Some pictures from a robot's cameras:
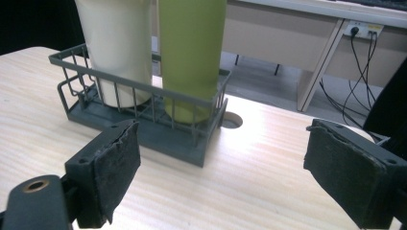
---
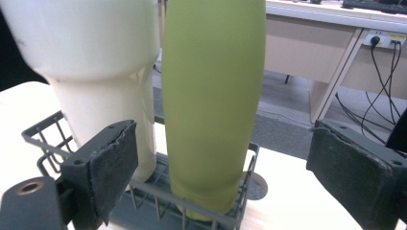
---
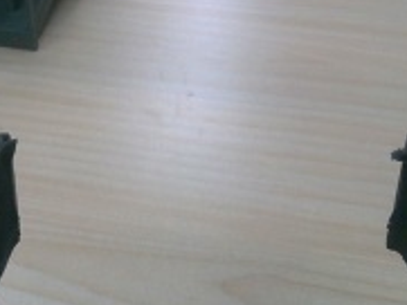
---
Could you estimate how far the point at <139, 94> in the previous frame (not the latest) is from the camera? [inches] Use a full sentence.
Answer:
The distance from the camera to the point at <139, 94> in the previous frame (not the latest) is 6.7 in.
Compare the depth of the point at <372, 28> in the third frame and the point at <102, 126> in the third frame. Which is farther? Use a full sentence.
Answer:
When the point at <372, 28> in the third frame and the point at <102, 126> in the third frame are compared by camera distance, the farther is the point at <372, 28> in the third frame.
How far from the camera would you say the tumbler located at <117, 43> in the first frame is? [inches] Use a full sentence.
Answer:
The photo places the tumbler located at <117, 43> in the first frame at a depth of 9.4 in.
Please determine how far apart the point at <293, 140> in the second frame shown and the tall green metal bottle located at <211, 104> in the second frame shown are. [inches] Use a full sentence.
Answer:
A string stretched from the point at <293, 140> in the second frame shown to the tall green metal bottle located at <211, 104> in the second frame shown would measure 53.4 in.
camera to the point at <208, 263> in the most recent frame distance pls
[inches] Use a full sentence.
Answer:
The camera is separated from the point at <208, 263> in the most recent frame by 7.5 in.
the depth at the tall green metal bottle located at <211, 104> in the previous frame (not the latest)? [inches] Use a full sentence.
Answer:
The tall green metal bottle located at <211, 104> in the previous frame (not the latest) lies at roughly 4.8 in from the camera.
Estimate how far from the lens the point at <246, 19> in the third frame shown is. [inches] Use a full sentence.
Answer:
The distance between the camera and the point at <246, 19> in the third frame shown comes out to 13.6 in.
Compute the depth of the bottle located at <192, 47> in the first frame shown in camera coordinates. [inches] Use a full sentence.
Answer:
The bottle located at <192, 47> in the first frame shown is at a depth of 8.3 in.
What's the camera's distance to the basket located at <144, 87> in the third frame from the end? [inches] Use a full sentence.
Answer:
The z-distance from the camera to the basket located at <144, 87> in the third frame from the end is 9.5 in.
